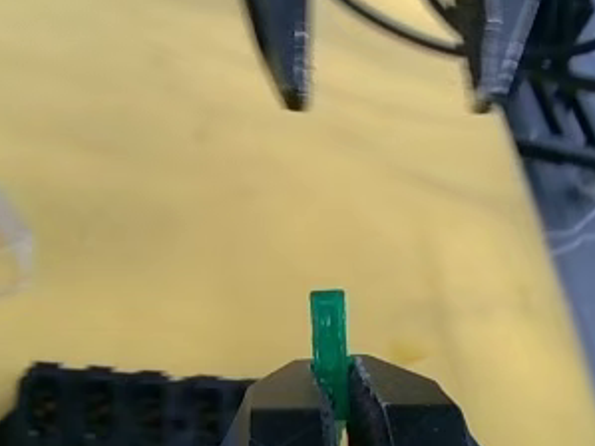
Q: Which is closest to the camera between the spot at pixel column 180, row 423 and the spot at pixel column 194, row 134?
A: the spot at pixel column 180, row 423
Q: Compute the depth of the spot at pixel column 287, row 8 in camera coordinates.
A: 0.130 m
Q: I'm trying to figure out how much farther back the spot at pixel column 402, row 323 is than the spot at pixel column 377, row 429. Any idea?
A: 0.241 m
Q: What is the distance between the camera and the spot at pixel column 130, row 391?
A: 0.219 m
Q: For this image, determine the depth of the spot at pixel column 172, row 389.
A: 0.224 m
